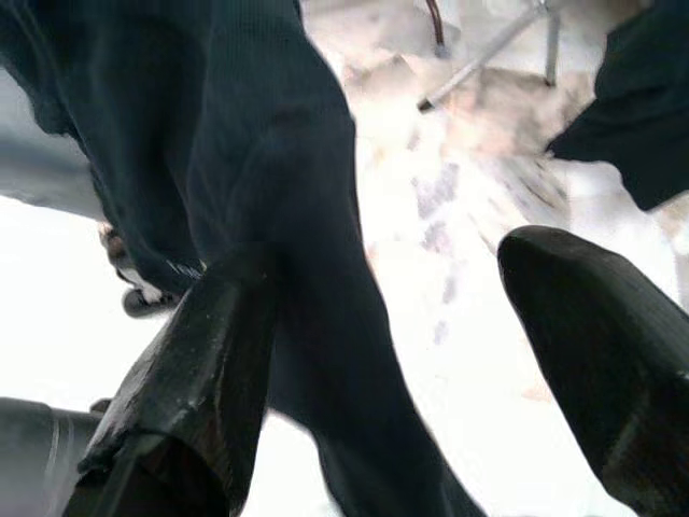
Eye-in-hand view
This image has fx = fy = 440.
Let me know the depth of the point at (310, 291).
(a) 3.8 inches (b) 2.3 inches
a
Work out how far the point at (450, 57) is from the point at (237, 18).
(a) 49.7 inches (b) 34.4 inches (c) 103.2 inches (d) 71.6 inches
a
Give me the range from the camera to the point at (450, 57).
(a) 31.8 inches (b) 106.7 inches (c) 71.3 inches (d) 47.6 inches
d
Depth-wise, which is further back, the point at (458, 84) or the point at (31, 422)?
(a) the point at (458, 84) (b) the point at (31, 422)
a
